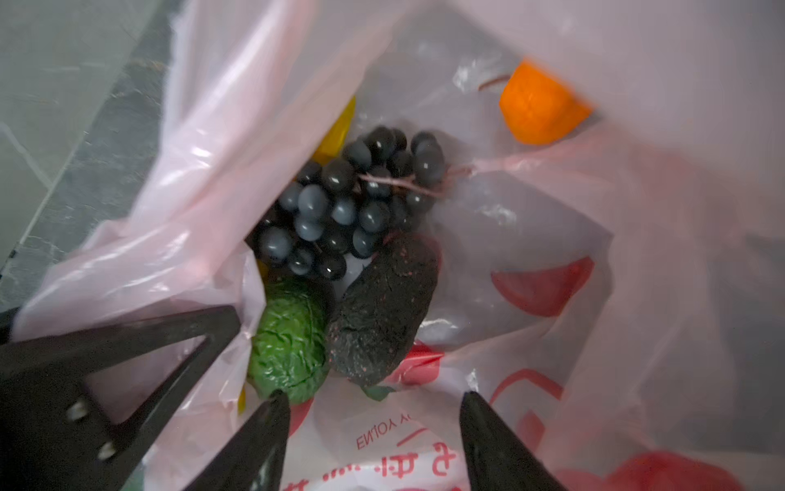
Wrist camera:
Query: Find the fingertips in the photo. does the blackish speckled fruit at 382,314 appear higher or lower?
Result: Higher
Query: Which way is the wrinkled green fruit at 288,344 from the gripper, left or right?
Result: Left
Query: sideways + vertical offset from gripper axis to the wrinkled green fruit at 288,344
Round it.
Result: Left 0.05 metres; down 0.03 metres
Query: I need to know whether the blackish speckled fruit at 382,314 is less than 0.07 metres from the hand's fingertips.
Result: Yes
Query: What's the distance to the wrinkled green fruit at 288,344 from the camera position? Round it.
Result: Approx. 0.16 metres
